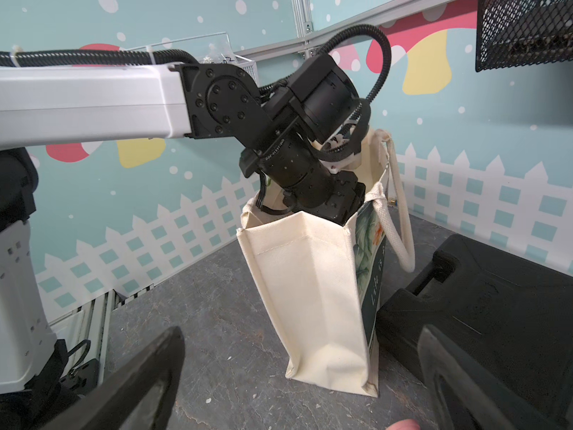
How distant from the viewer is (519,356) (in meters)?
0.26

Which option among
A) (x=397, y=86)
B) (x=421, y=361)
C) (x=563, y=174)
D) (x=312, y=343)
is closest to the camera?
(x=421, y=361)

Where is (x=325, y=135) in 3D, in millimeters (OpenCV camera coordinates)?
(40, -75, 237)

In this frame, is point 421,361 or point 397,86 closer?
point 421,361

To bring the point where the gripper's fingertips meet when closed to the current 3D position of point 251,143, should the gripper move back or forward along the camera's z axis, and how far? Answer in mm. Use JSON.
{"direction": "forward", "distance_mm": 139}

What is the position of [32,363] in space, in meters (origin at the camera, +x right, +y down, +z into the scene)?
(-0.309, 0.170, 0.322)

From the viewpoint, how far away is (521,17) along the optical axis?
21.2 centimetres

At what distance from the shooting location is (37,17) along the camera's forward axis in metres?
0.46

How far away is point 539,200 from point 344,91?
0.44 meters

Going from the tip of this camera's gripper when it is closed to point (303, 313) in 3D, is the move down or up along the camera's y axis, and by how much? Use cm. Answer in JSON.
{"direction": "down", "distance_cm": 6.0}

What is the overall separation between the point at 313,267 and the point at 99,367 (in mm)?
485

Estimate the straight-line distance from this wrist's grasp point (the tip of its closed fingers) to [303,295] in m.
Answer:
0.18

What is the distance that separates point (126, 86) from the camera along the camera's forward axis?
199 millimetres

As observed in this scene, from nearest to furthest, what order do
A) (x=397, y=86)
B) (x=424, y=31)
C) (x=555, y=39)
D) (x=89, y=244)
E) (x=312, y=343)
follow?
(x=555, y=39)
(x=312, y=343)
(x=424, y=31)
(x=397, y=86)
(x=89, y=244)

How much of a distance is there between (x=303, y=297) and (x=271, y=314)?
0.04 m

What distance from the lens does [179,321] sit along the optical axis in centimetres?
52.2

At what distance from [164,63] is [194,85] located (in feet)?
0.11

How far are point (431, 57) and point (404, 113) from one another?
0.394ft

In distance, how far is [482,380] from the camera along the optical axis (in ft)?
0.21

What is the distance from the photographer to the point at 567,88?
1.037 feet

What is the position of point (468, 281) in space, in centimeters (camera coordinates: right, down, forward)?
(27.1, 9.2, 34.2)

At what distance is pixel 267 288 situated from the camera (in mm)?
265

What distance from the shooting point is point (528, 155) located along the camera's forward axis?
38.4cm

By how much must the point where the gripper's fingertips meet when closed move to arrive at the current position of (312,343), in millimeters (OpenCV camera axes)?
(28, 109, 222)

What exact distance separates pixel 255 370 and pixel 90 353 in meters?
0.35

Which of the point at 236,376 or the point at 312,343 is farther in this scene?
the point at 236,376
